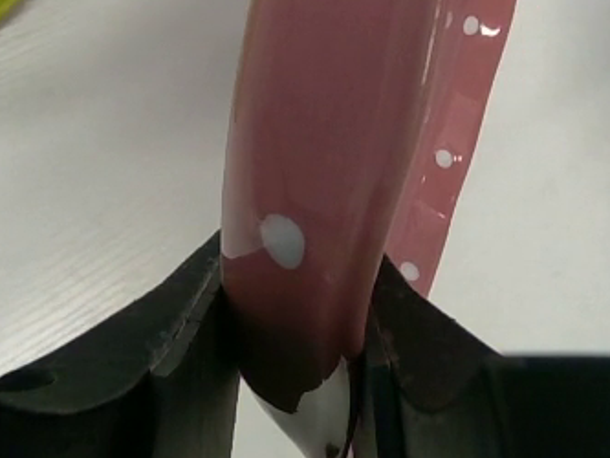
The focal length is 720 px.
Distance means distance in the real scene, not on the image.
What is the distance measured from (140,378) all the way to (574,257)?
1.273ft

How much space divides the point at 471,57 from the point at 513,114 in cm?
15.8

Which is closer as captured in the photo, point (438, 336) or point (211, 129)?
point (438, 336)

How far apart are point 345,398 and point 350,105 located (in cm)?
4.9

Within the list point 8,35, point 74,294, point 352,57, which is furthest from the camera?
point 74,294

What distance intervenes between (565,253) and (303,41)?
36.3 cm

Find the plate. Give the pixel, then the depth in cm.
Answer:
[369, 24], 8.8 cm

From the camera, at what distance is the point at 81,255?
12.22 inches

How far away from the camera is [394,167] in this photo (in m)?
0.10

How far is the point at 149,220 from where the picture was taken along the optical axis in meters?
0.32

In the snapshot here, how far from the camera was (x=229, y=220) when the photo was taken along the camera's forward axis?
0.351 ft

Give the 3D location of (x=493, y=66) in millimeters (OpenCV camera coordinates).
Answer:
(66, -57, 245)

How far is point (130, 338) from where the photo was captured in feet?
0.30

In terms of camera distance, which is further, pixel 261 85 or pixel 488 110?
pixel 488 110

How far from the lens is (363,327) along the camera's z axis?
0.330 ft

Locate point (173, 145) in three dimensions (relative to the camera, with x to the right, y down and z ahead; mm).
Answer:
(-58, -37, 317)

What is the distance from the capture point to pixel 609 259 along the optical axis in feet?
1.42

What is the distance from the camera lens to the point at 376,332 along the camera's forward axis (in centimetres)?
9.3
